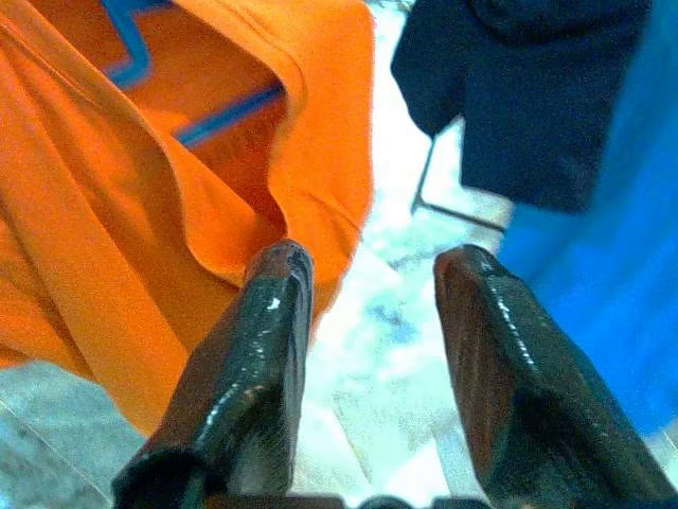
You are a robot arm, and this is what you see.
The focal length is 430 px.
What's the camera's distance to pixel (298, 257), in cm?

approx. 8.7 cm

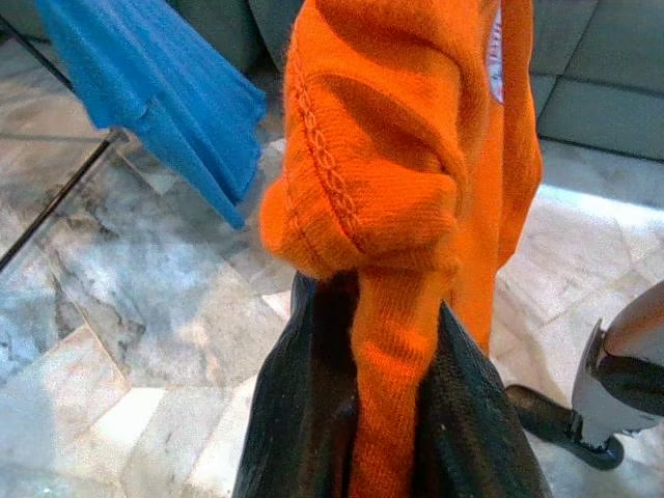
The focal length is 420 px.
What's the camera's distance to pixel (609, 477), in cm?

approx. 66.0 cm

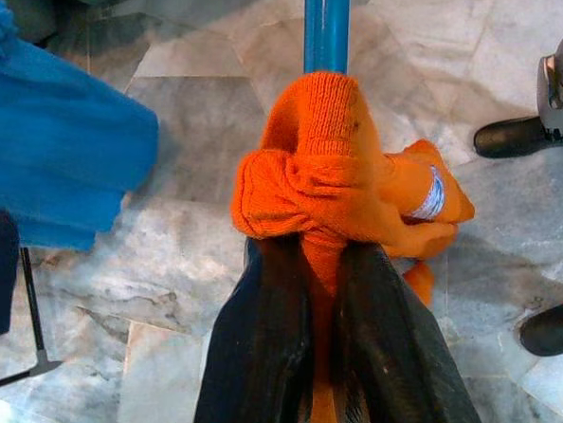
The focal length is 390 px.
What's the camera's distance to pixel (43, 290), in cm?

approx. 102.6 cm

